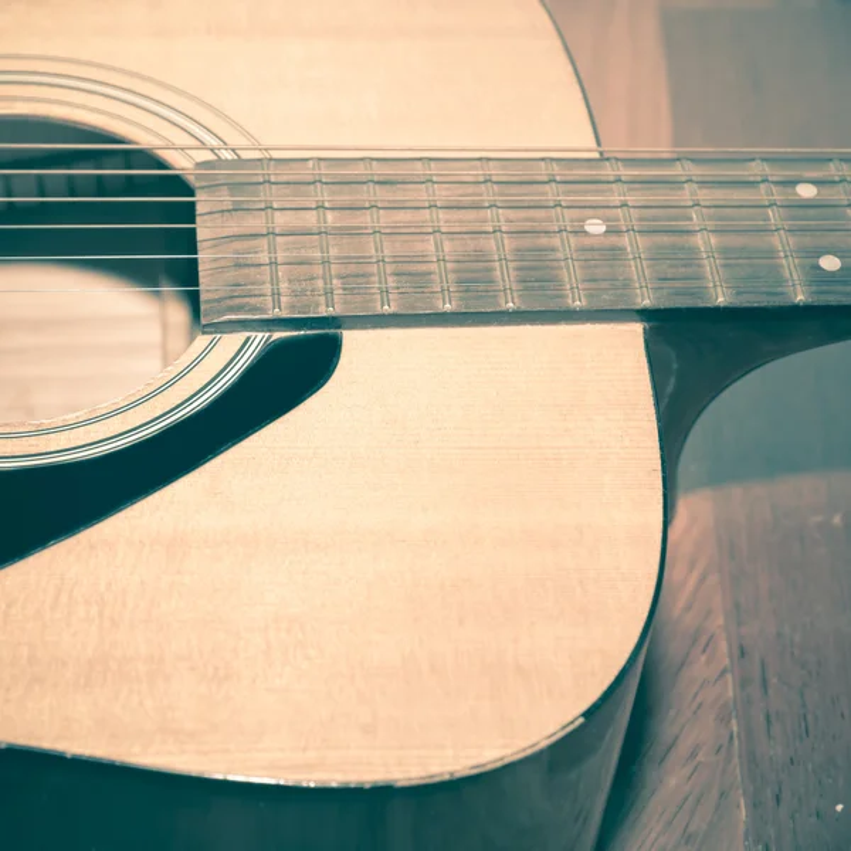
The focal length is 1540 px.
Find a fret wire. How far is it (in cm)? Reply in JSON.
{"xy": [271, 238], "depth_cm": 52.9}
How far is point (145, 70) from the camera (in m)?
0.579
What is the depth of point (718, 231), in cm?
54.1
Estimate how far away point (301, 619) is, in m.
0.475
